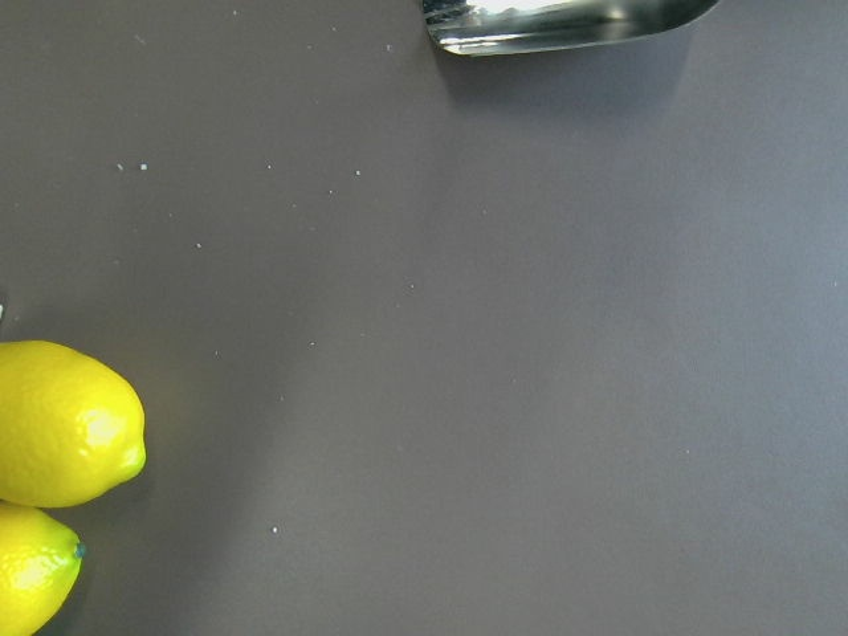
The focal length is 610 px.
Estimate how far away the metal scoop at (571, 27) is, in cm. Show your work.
True size ≈ 11.4 cm
Opposite edges: (428, 27), (677, 27)
Size in pixels = 677 − 428 = 249 px
Distance = focal length × true size ÷ size in pixels = 610 × 11.4 ÷ 249 = 27.9 cm
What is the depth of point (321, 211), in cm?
30.1
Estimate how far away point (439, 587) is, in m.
0.311
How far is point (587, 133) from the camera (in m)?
0.307
